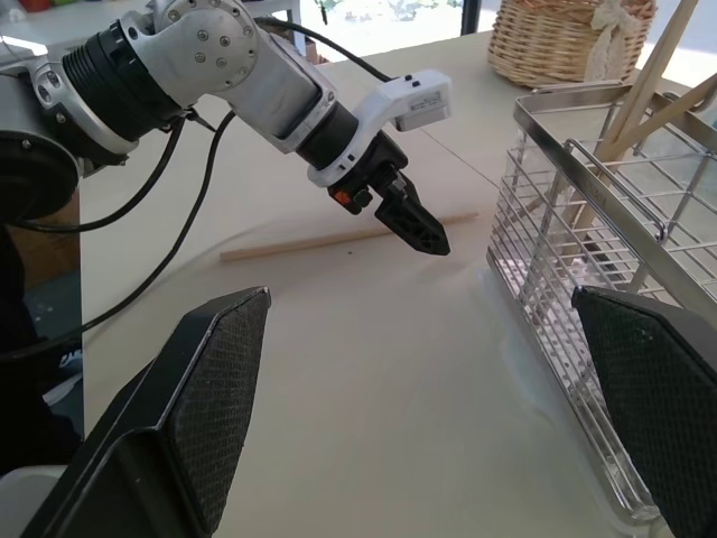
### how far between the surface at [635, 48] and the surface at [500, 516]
609 mm

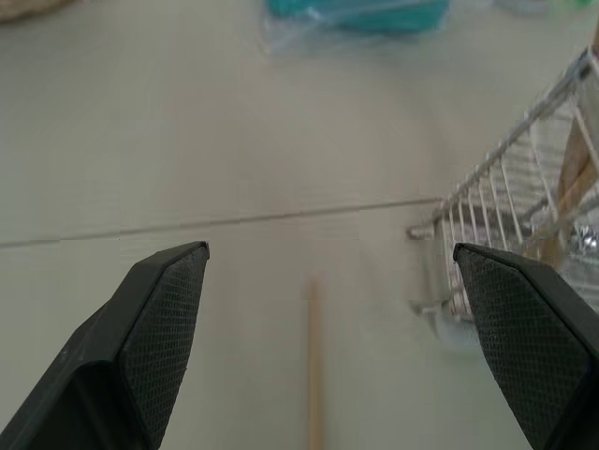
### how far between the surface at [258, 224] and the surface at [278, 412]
112 mm

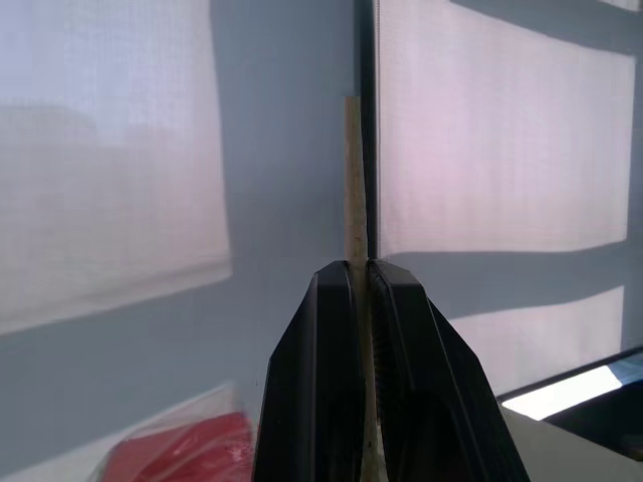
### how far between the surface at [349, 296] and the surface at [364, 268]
19 mm

